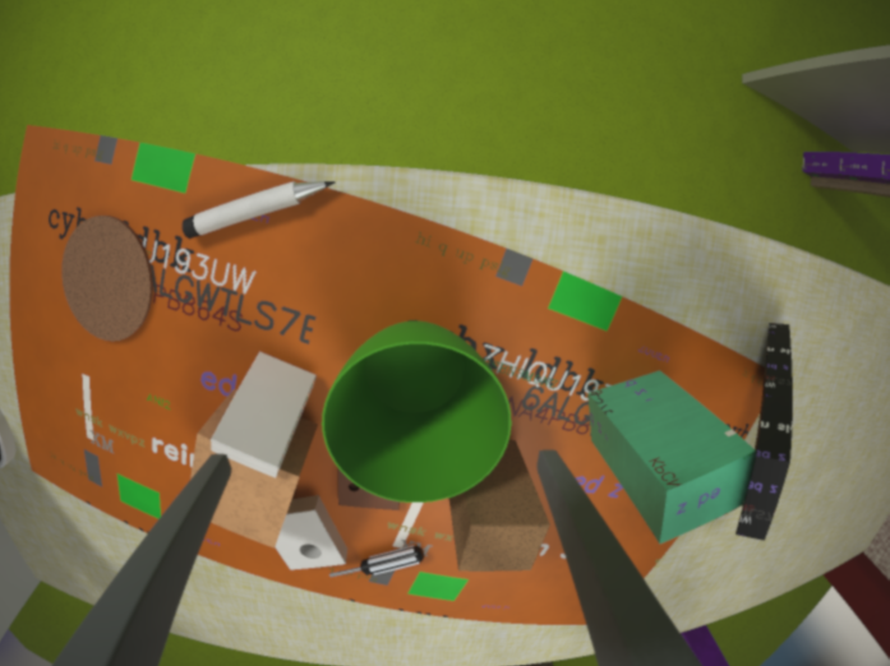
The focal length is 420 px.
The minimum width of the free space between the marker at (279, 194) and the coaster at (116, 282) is 4.1 centimeters.
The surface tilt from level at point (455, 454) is 82 deg.
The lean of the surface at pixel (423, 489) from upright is 3 deg.
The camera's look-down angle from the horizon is 71 deg.
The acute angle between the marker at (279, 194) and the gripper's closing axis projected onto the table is 11 deg.
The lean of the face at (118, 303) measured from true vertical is 90 deg.
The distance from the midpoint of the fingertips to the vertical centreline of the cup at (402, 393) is 4.7 centimeters.
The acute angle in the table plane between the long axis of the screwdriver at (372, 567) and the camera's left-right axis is 21 deg.
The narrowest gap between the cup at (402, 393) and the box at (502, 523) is 1.4 centimeters.
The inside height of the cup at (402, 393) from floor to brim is 7.6 centimeters.
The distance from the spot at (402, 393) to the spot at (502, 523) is 10.9 centimeters.
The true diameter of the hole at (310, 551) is 1.9 centimeters.
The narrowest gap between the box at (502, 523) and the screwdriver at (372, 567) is 7.3 centimeters.
